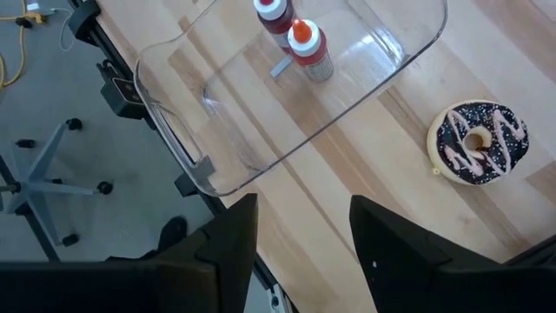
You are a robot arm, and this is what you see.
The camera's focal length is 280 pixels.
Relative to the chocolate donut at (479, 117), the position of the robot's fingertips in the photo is lower.
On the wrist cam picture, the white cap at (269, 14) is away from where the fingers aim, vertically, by 87 millimeters up.
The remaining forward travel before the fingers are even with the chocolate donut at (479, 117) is 169 millimeters.
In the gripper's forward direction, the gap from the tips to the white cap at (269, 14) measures 186 millimeters.
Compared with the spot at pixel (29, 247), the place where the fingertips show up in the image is higher.
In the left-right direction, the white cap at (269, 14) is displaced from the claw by 19 millimeters left.
